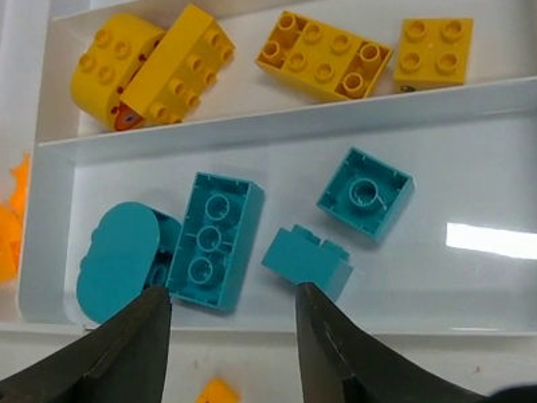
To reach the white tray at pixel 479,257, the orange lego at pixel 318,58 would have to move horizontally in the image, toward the right.
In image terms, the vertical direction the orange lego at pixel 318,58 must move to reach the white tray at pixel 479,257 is down.
